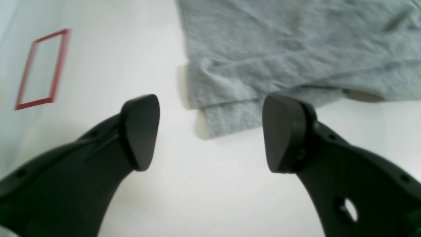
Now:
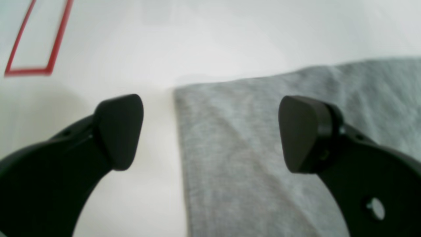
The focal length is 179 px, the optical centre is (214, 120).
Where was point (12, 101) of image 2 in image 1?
[22, 125]
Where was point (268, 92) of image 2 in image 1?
[212, 77]
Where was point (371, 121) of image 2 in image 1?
[294, 82]
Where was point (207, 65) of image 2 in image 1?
[164, 67]
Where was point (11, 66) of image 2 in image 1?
[19, 99]
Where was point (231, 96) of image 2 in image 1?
[184, 86]
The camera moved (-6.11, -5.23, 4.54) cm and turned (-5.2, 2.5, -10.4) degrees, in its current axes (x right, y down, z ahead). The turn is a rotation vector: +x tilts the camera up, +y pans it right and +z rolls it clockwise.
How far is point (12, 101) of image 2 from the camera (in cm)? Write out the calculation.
In image 1: (22, 125)
Lens distortion: too large to triangulate
Depth by eye ≈ 23.4 cm
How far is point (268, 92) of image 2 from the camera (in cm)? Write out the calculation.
In image 1: (212, 77)
Lens distortion: small
With the camera's turn undone = (212, 77) rotated by (5.2, -2.5, 10.4) degrees = (214, 59)
Shift in x = 214 − 268 = -54 px
Pixels from centre = 214 − 214 = 0 px
Depth = (focal length × move right − pixels from centre × move ahead) ÷ shift = (179 × (-6.11) − 0 × 4.54) ÷ (-54) = (-1093.69 − 0) ÷ (-54) = -1093.69 ÷ (-54) = 20.3 cm
